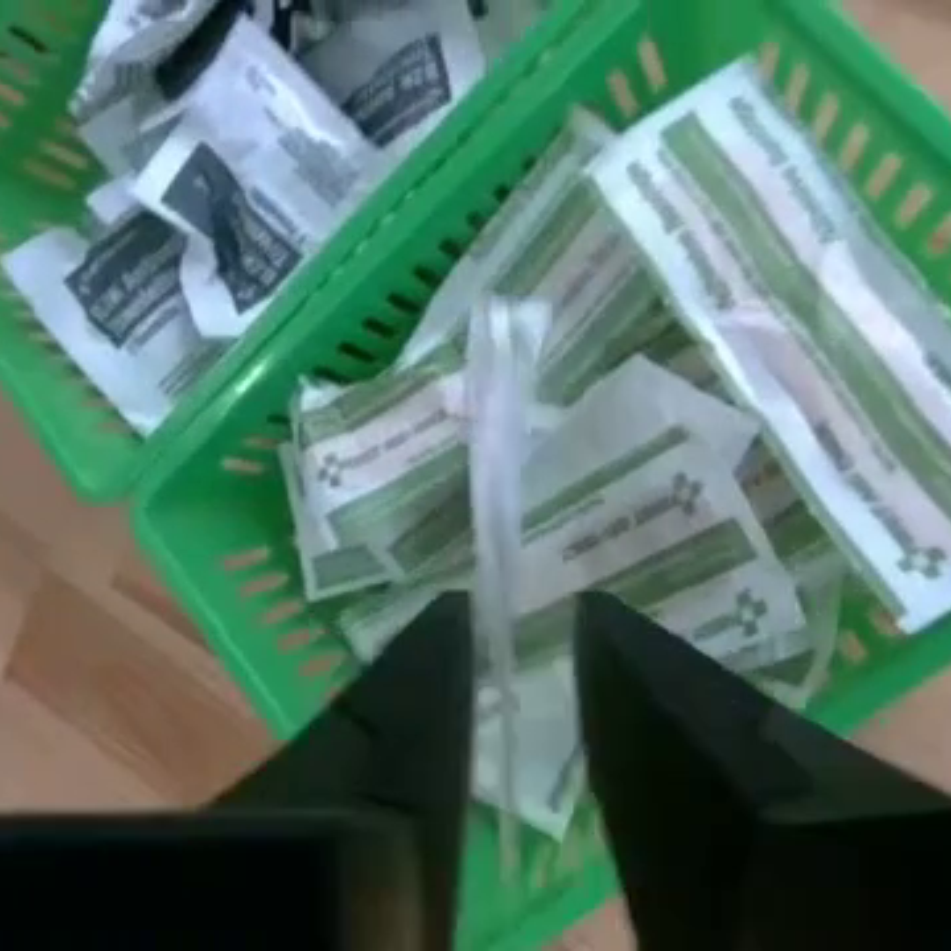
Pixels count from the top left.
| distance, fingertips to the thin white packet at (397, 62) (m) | 0.121 |
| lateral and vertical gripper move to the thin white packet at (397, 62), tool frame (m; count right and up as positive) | (-0.021, 0.073) |
